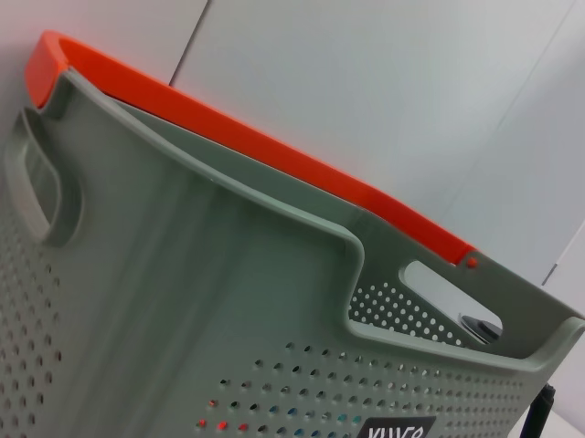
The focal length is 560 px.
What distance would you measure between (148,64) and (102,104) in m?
0.200

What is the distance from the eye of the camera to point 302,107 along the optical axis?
48.1 centimetres

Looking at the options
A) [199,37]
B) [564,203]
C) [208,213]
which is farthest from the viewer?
[564,203]

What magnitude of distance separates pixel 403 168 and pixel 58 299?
1.435ft

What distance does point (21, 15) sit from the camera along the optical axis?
1.096 feet

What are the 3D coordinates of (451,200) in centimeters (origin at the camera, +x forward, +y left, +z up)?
(67.3, -19.8, 2.7)

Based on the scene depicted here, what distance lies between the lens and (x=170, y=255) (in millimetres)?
189

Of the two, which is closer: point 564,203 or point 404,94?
point 404,94

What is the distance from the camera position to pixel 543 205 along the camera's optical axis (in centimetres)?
81.4

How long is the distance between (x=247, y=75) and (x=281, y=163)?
0.083 meters

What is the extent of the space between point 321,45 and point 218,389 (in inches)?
13.06

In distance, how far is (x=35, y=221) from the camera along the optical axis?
9.45 inches

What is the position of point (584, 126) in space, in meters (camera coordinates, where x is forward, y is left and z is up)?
(0.772, -0.409, 0.132)

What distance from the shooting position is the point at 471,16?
0.546m

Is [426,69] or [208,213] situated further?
[426,69]

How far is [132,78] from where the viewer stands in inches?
14.95

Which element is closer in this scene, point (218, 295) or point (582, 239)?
point (218, 295)

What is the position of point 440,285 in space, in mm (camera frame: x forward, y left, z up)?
(756, -207, -86)

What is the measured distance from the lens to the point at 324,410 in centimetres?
25.1

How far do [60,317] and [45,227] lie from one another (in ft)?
0.126

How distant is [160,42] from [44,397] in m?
0.256

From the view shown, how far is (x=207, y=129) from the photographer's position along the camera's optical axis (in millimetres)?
429

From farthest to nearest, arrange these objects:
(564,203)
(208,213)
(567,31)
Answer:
(564,203) → (567,31) → (208,213)
